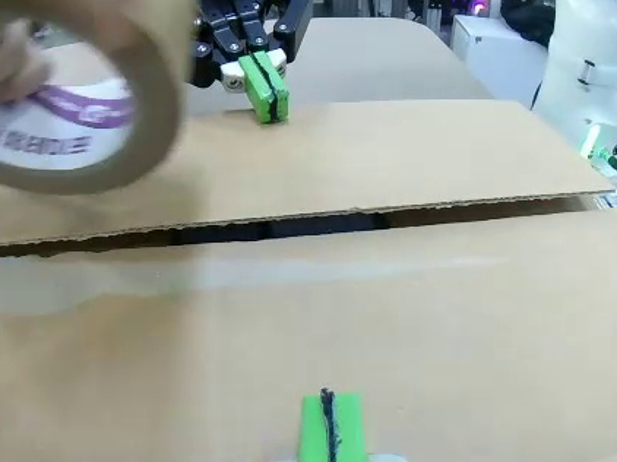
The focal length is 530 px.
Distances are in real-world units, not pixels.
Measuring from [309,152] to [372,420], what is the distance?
151 millimetres

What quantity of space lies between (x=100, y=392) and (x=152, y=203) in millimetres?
97

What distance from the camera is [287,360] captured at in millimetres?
167

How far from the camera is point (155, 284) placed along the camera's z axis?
188mm

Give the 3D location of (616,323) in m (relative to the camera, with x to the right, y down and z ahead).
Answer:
(0.120, 0.034, 0.180)

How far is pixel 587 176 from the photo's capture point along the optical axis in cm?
25.1

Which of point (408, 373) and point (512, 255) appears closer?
point (408, 373)

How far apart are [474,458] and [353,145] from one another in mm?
174

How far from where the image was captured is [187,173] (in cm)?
25.1

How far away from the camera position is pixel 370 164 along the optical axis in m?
0.26

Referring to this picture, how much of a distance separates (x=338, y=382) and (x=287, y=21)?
23.3 centimetres

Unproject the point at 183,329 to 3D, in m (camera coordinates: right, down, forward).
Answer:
(-0.042, 0.033, 0.174)

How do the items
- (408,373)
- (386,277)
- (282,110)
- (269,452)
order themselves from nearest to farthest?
(269,452) < (408,373) < (386,277) < (282,110)

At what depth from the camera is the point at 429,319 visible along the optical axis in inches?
7.11

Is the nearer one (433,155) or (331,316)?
(331,316)

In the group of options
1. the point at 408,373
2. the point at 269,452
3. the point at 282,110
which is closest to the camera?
the point at 269,452

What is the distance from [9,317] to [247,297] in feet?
0.30

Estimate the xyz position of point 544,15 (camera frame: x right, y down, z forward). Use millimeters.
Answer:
(881, -813, 1737)

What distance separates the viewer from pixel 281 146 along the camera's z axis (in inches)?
10.72

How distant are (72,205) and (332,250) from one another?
0.12 m

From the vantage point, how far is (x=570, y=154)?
0.28 m

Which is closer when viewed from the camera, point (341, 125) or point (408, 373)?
point (408, 373)

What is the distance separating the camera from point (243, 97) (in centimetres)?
55.2
